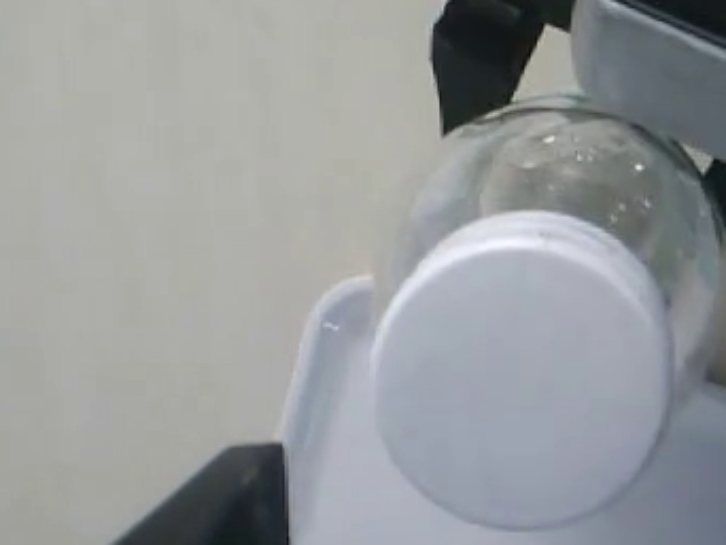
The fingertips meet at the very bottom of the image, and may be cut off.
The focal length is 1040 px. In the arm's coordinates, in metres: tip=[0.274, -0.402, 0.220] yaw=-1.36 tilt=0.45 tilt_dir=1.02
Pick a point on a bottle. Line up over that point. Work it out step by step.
Bottle: at (555, 268)
Where the gripper would land: (562, 497)
Error right in the image ≈ -0.001 m
Error up in the image ≈ 0.029 m
Image right, in the arm's axes = (cos(yaw), sin(yaw)) = (cos(-1.36), sin(-1.36)) = (0.209, -0.978)
Image up, in the arm's axes = (-sin(yaw), cos(yaw)) = (0.978, 0.209)
Move = error right · image right + error up · image up = -0.001 · (0.209, -0.978) + 0.029 · (0.978, 0.209) = (0.028, 0.007) m
Target = tip + move = (0.274, -0.402) + (0.028, 0.007) = (0.302, -0.395) m
Distance to move = √(0.028² + 0.007²) = 0.029 m
Lined up to begin with (within 0.02 m)? 0.029 ≥ 0.02, so no
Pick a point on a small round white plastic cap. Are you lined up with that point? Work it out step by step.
Small round white plastic cap: at (523, 346)
Where the gripper would land: (562, 497)
Error right in the image ≈ -0.005 m
Error up in the image ≈ 0.019 m
Image right, in the arm's axes = (cos(yaw), sin(yaw)) = (cos(-1.36), sin(-1.36)) = (0.209, -0.978)
Image up, in the arm's axes = (-sin(yaw), cos(yaw)) = (0.978, 0.209)
Move = error right · image right + error up · image up = -0.005 · (0.209, -0.978) + 0.019 · (0.978, 0.209) = (0.018, 0.009) m
Target = tip + move = (0.274, -0.402) + (0.018, 0.009) = (0.292, -0.393) m
Distance to move = √(0.018² + 0.009²) = 0.02012 m
Lined up (within 0.02 m)? 0.02012 ≥ 0.02, so no
